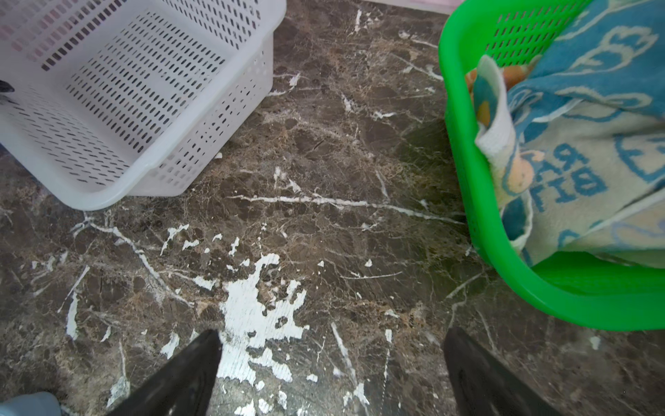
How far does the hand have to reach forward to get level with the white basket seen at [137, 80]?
31.7 centimeters or so.
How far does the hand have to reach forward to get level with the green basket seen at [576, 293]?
5.5 centimeters or so.
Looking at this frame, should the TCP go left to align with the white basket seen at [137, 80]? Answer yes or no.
Yes.
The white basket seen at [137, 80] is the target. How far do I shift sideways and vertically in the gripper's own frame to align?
The gripper should go 27.3 centimeters to the left and 9.1 centimeters up.
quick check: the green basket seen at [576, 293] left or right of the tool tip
Hmm, right.
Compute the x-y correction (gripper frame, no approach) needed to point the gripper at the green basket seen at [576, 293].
To line the gripper up with the green basket seen at [576, 293] in its own frame, it should move 17.0 centimeters to the right and 3.3 centimeters down.
